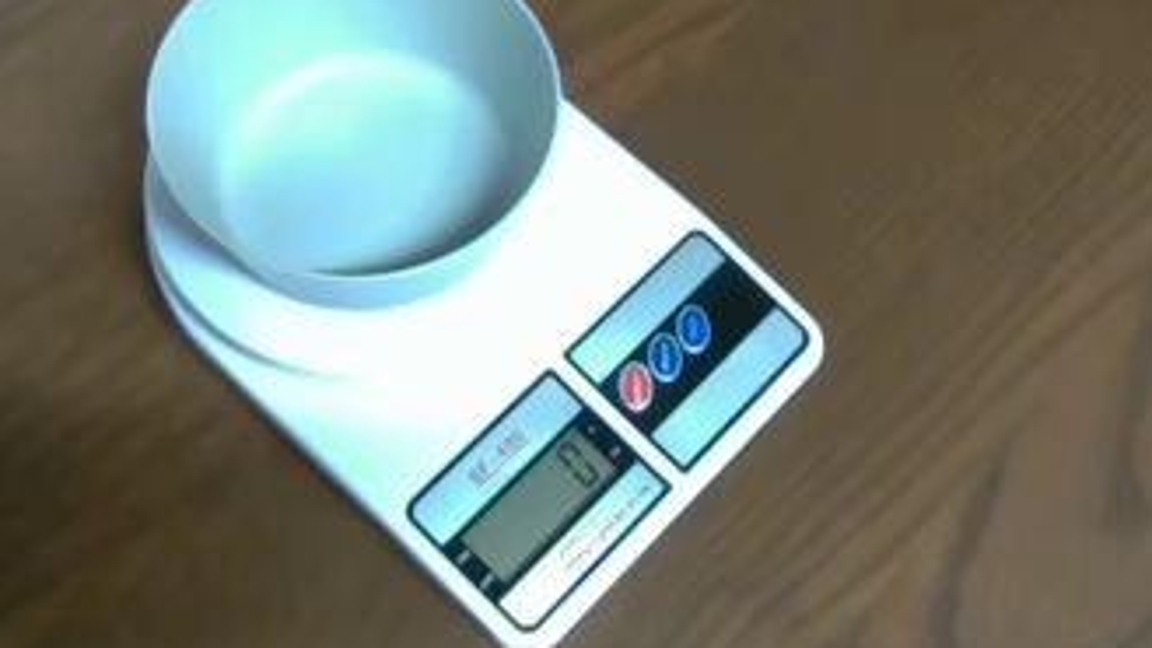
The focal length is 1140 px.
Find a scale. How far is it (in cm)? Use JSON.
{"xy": [519, 408], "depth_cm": 36.6}
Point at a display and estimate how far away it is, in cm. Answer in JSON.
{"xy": [576, 471], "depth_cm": 36.4}
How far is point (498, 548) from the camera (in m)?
0.35
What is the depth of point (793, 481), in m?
0.38
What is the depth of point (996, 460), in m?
0.39
